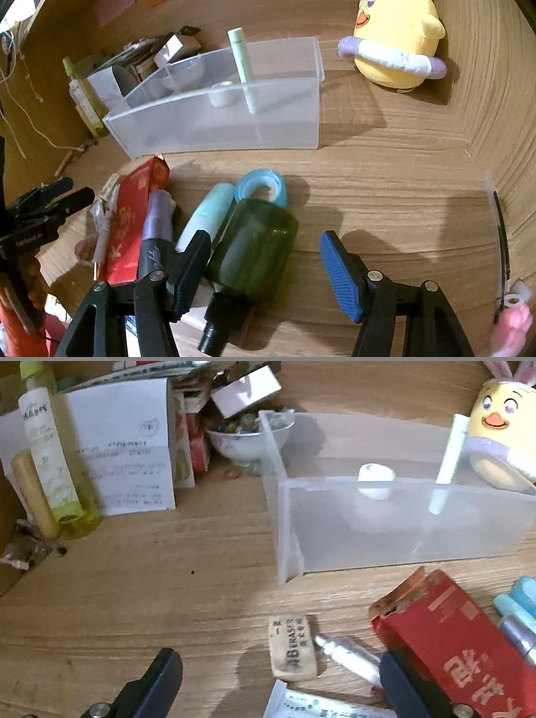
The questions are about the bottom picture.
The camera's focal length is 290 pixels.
Teleop here, how wide is the eraser at 292,647 so I can set the jaws?
a. 4.8 centimeters
b. 2.4 centimeters
b. 2.4 centimeters
Which has the larger distance to the camera, the eraser at 292,647 or the white tube at 337,714?
a. the eraser
b. the white tube
a. the eraser
